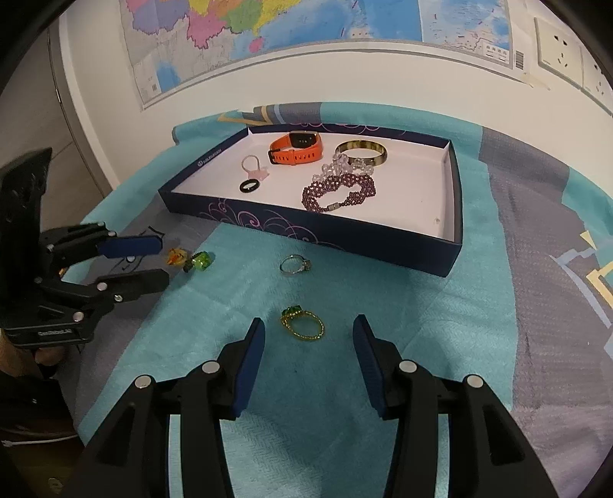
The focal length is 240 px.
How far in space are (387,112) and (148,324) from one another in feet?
1.258

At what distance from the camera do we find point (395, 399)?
6.4 cm

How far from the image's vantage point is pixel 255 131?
319 millimetres

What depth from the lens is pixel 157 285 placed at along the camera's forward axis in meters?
0.138

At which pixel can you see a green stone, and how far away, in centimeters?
[302,326], 13.3 centimeters

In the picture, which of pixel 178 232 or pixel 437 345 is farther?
pixel 178 232

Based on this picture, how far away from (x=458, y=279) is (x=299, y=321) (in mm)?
108

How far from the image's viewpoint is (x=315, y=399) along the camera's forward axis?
104mm

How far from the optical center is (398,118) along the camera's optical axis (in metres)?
0.274

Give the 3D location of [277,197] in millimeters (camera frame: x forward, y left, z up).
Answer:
(218, 29, 65)

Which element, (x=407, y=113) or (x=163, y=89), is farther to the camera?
(x=163, y=89)

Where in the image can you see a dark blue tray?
[453, 199]

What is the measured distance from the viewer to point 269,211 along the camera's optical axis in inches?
6.49

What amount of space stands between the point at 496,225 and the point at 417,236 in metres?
0.112

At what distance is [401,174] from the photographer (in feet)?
0.718

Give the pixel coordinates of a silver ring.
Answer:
(294,264)

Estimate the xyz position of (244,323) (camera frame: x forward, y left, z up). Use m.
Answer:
(0.139, 0.039, -0.036)

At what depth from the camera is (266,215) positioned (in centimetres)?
17.1

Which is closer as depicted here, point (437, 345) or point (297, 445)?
point (297, 445)

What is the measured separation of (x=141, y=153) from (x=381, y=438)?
1.049 m
